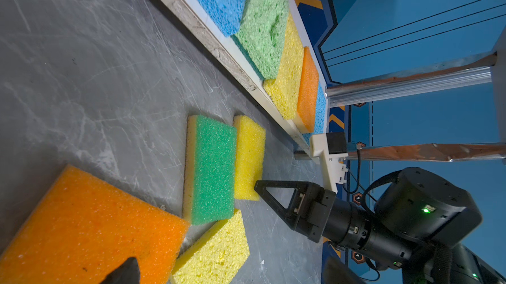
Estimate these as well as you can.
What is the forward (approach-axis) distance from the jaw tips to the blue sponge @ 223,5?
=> 13.1 centimeters.
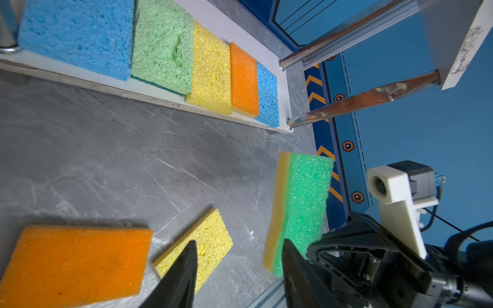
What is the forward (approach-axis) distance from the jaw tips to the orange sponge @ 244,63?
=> 29.7 centimeters.
